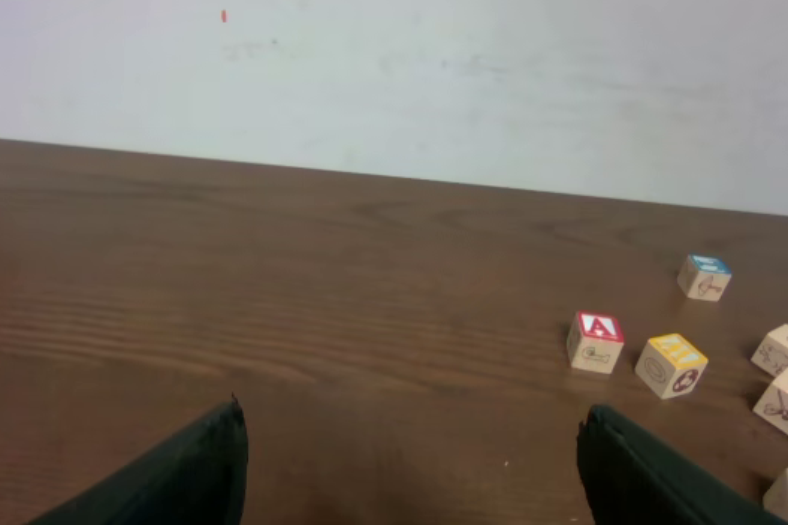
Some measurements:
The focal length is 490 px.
quick one: does the whitish block @ [595, 337] have to move left or right to line up with the gripper? left
Tell me which way the yellow block @ [672, 344] should move sideways to be centred in the frame. left
